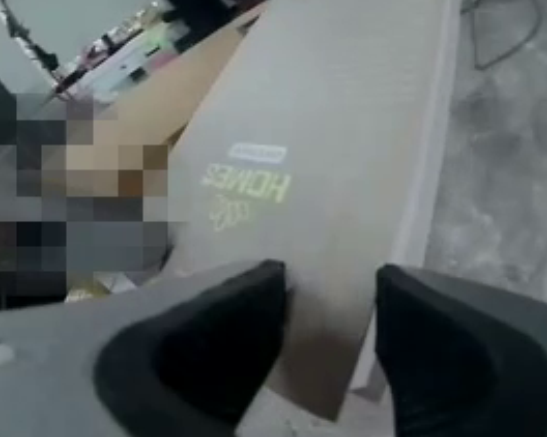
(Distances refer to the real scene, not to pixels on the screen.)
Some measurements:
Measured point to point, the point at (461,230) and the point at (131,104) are 0.827 meters apart.
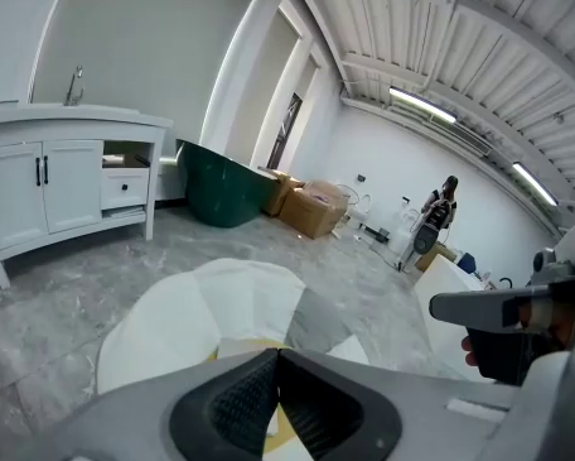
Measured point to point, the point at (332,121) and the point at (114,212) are 4.173 meters apart.
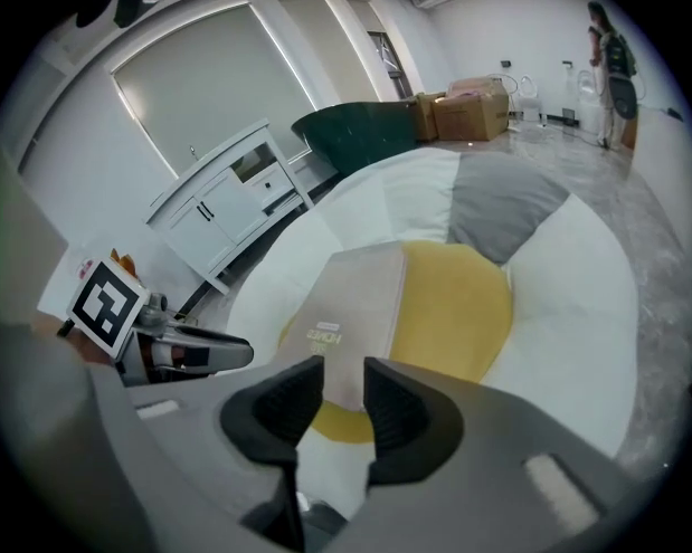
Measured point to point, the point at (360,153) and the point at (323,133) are 0.315 meters apart.
